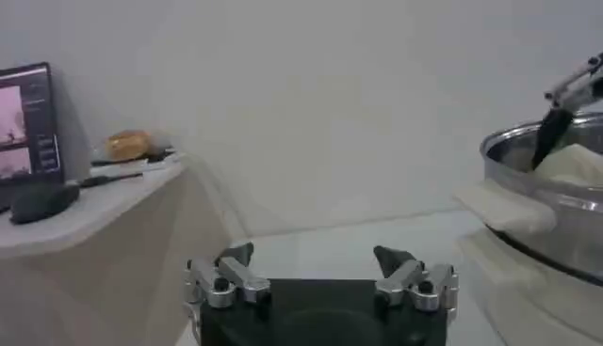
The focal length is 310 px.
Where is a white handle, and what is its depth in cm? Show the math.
Pixel: (510, 212)
Endpoints: (462, 190), (548, 229)
Span in the image = sqrt((548 - 462)^2 + (229 - 190)^2) = 94 px
Real span: about 7.9 cm
Distance from the camera = focal length * real span / span in the image = 310 * 7.9 / 94 = 26.1 cm
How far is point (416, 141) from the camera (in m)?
0.631
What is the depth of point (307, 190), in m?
0.685
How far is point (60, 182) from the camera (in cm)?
64.9
